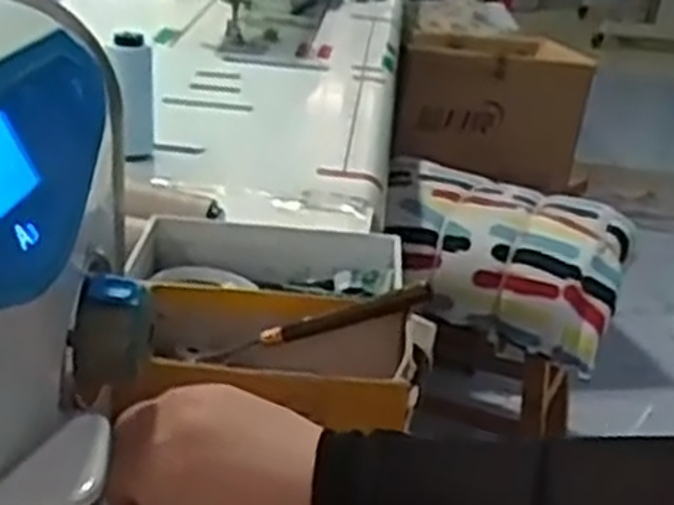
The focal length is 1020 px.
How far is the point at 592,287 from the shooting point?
156.9 cm

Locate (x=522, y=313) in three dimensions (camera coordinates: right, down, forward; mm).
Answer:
(280, 94, 1552)

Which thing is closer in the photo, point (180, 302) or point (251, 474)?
point (251, 474)

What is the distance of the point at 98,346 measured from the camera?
38.8 cm

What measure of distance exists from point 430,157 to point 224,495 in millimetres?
1469

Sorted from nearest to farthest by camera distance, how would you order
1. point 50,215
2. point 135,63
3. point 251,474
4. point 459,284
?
1. point 50,215
2. point 251,474
3. point 135,63
4. point 459,284

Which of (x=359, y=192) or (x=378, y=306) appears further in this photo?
(x=359, y=192)

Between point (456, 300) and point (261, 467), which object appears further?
point (456, 300)

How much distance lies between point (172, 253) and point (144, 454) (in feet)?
0.90

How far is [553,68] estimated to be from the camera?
1974 millimetres

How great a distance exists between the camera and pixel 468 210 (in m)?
1.65

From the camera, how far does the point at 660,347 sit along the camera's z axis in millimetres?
2355

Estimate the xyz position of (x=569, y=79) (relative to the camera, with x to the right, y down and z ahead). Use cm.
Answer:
(44.3, -32.8, 199.2)

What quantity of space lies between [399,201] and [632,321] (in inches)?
39.70

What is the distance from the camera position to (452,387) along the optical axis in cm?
207.1

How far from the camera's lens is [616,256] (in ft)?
5.32

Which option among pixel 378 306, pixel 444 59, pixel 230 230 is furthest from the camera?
pixel 444 59

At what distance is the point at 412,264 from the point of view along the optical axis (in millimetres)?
1613

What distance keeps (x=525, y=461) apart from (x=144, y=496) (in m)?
0.15

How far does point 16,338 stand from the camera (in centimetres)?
38.1

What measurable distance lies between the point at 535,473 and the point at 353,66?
1.00m

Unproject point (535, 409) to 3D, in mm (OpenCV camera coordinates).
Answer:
(332, 263, 1703)

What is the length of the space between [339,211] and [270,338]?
0.35m
